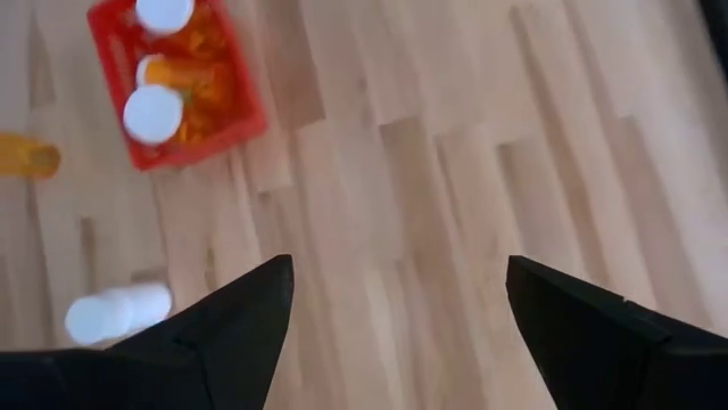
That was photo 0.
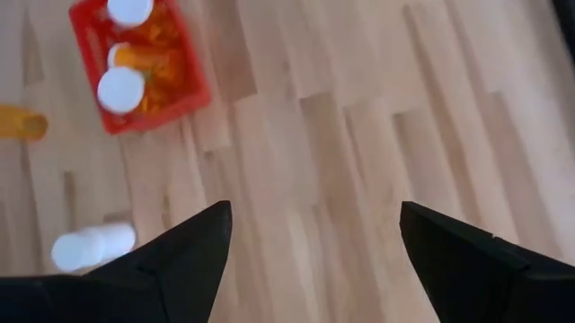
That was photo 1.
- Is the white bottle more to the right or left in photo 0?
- Left.
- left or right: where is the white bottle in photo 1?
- Left.
